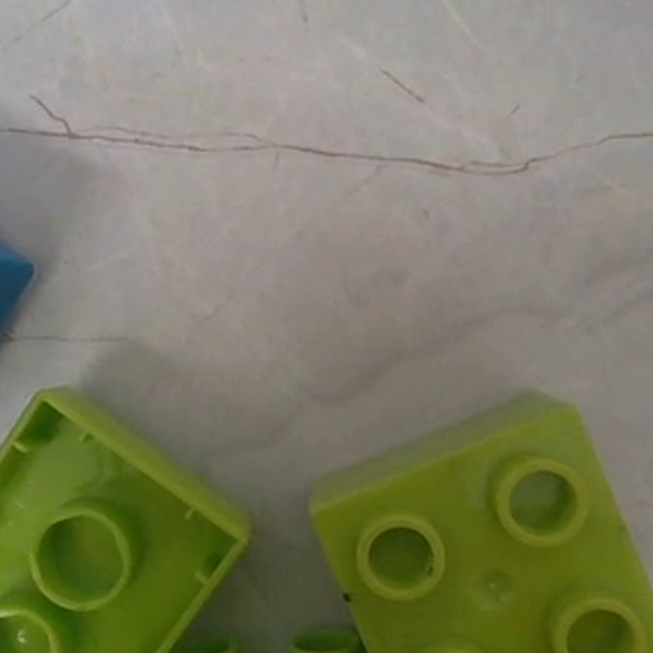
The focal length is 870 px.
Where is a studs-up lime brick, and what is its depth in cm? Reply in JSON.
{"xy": [497, 566], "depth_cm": 9.7}
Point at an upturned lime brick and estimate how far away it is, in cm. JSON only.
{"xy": [58, 594], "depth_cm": 10.8}
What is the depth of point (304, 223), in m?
0.114
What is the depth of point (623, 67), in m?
0.108
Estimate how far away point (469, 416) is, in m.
0.113
